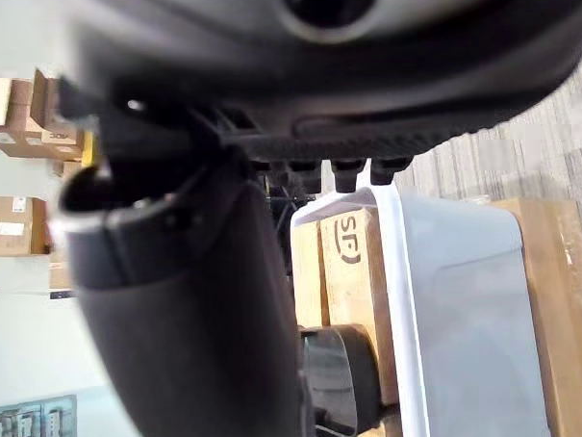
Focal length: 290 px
The range from the camera to point (392, 422) is 0.345m.
From the viewpoint of this photo, point (320, 252) is 0.459m away.
Of the two, point (438, 249) and point (156, 266), the farther is point (438, 249).
Point (561, 89) sits 0.581m from the camera.
Going straight from point (438, 249) to point (156, 266) covers 0.420m.
